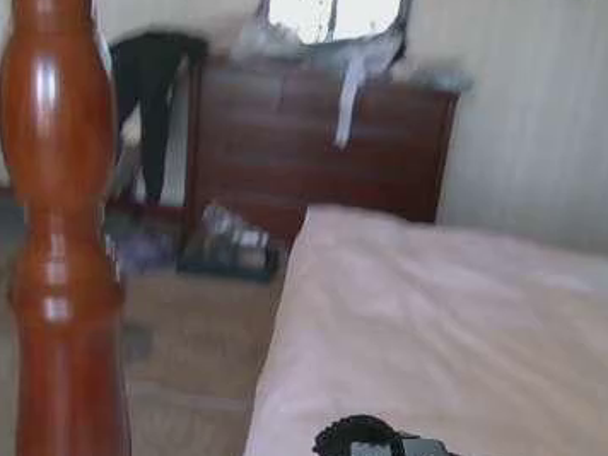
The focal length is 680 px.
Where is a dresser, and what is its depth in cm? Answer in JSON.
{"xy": [267, 159], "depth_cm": 302.3}
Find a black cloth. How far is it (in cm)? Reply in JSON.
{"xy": [149, 58], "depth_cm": 254.6}
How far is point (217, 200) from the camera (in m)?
3.090
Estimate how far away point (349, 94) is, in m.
2.879
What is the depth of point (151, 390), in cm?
198.2
